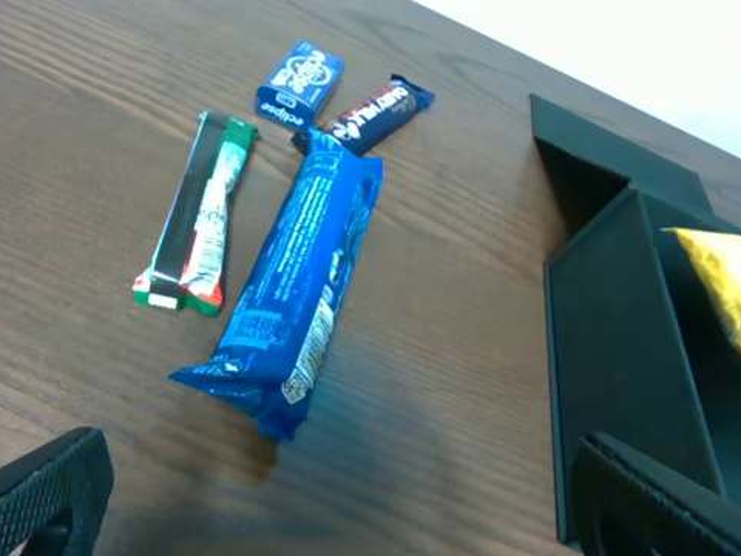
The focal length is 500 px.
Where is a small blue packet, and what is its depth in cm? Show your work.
Location: (292, 93)
Endpoints: (273, 71), (324, 99)
Span in the image = sqrt((324 - 273)**2 + (99 - 71)**2) = 58 px
True span ~ 3.9 cm
Distance = focal length * true span / span in the image = 500 * 3.9 / 58 = 33.6 cm
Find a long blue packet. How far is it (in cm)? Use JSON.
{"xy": [258, 372], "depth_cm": 18.6}
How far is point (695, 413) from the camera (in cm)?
19.8
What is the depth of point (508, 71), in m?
0.515
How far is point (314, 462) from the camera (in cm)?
21.3
